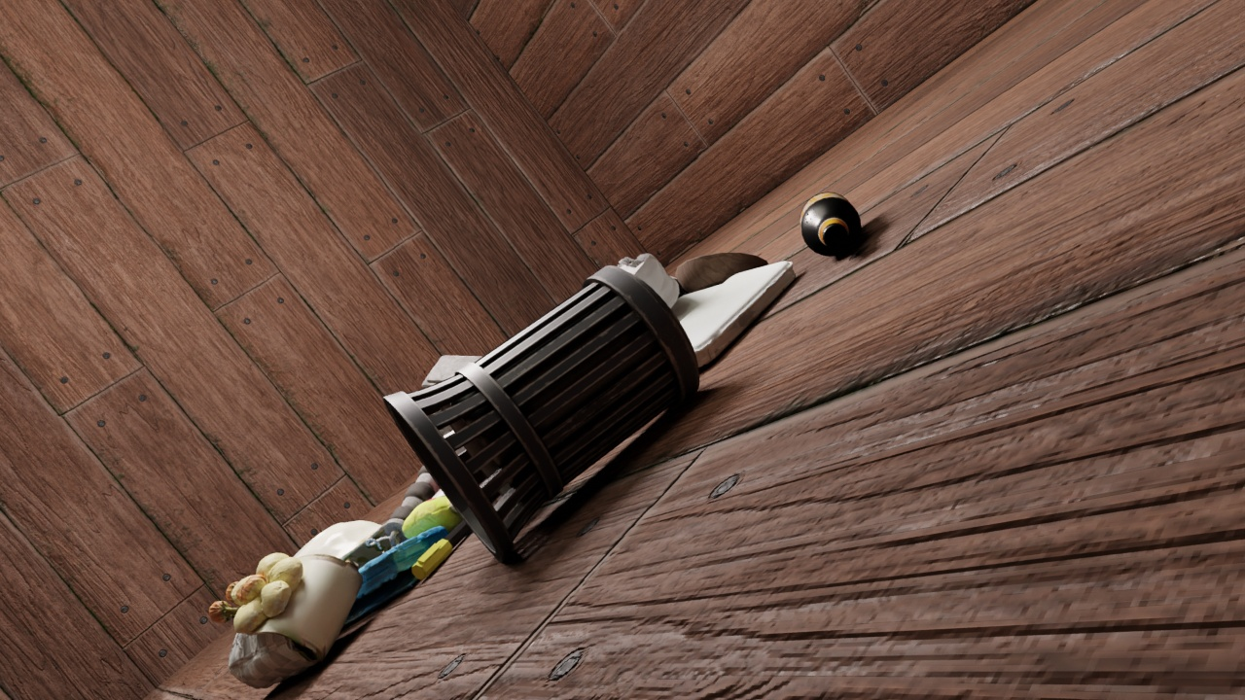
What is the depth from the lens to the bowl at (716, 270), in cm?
110.8
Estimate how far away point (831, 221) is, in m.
0.877
